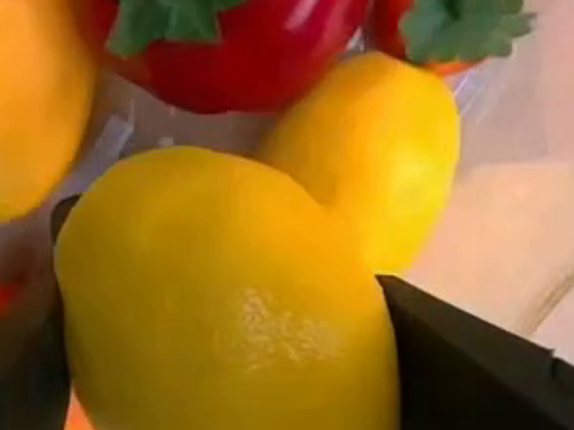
Of the spot at pixel column 105, row 130 and the spot at pixel column 355, row 206, the more distant from the viewpoint is the spot at pixel column 105, row 130.
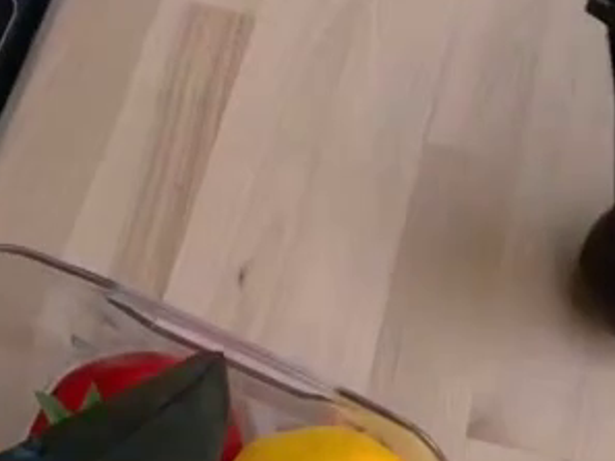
Of the spot at pixel column 212, row 393 and the spot at pixel column 220, row 197, the more distant from the viewpoint is the spot at pixel column 220, row 197.
